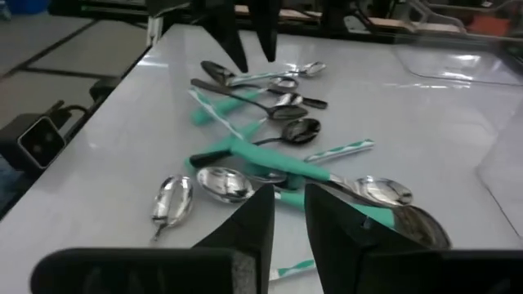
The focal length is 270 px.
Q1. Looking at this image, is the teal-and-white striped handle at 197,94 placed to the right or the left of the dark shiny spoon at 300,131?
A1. Left

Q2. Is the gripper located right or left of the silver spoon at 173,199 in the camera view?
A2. Right

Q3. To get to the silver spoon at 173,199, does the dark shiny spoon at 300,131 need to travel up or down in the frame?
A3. Down

